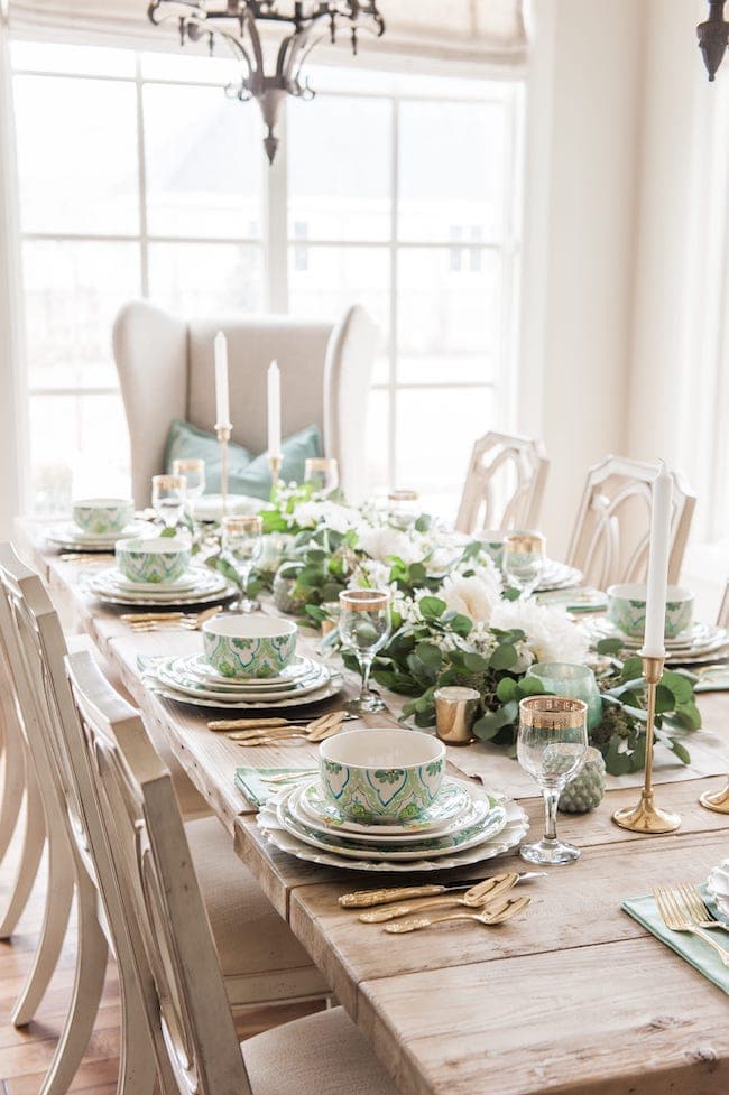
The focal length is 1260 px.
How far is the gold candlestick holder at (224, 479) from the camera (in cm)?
262.5
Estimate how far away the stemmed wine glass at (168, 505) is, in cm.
268.8
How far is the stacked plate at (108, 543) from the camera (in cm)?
269.3
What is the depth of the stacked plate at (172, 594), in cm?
220.5
